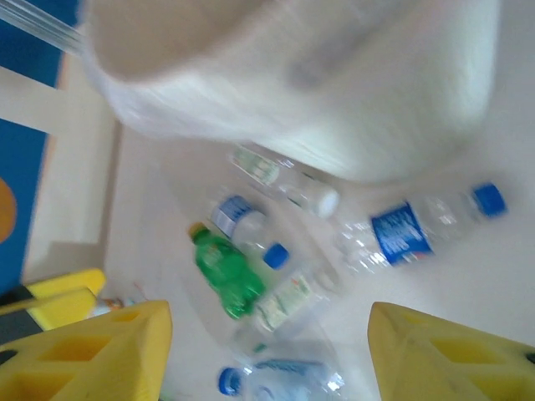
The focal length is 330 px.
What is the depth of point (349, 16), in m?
0.12
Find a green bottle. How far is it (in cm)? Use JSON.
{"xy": [221, 263], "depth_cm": 43.7}
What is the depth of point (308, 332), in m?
0.40
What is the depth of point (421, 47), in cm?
16.5
